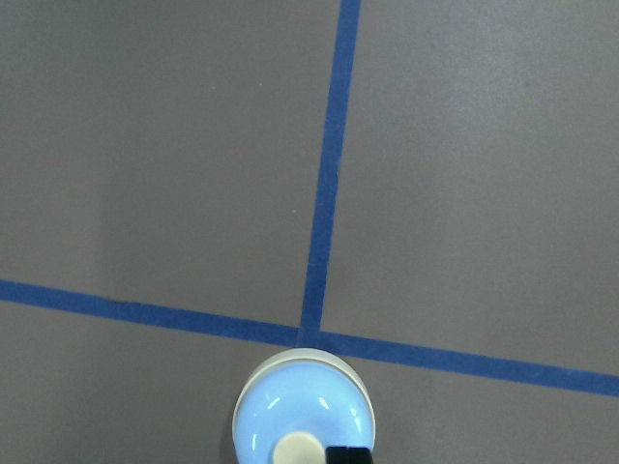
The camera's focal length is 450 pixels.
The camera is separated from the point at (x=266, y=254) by 21.6 centimeters.
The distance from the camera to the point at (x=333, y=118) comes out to 21.8 centimeters.
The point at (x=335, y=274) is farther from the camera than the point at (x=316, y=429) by 3.8 centimeters.
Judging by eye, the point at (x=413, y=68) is 21.8 centimeters from the camera.
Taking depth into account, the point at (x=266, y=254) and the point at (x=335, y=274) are 3.4 centimeters apart.
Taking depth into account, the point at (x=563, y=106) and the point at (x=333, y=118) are 11.1 centimeters apart.
